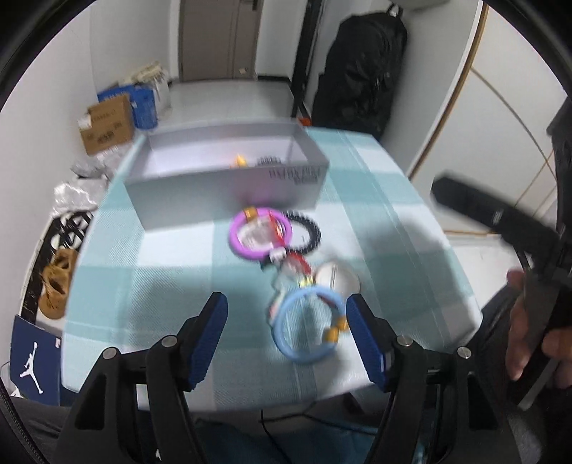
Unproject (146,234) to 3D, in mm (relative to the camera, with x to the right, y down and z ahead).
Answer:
(-135, -9, 185)

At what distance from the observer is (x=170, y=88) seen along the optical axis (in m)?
1.641

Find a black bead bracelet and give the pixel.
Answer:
(306, 232)

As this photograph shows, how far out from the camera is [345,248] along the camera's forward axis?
0.207 m

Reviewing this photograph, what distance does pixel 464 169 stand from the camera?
44.0 centimetres

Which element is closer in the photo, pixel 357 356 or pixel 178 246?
pixel 357 356

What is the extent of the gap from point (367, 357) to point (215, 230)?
17.0cm

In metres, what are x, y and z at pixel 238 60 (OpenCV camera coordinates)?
(-0.496, -1.927, 1.687)

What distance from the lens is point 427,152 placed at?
15.95 inches

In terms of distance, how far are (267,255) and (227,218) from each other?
0.064 metres

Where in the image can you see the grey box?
(222, 193)

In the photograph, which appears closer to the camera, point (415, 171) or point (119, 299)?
point (119, 299)

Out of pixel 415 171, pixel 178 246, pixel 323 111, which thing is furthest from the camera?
pixel 323 111

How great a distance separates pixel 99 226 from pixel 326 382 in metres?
0.265

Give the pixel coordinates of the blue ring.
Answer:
(306, 327)

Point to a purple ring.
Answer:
(260, 233)

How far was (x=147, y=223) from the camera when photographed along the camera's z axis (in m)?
0.178

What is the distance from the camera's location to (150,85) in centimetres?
88.5

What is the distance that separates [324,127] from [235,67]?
206.2cm

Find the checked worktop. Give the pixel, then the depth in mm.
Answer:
[150, 278], 160 mm

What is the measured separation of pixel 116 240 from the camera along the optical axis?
174 mm

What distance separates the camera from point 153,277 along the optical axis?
161 millimetres
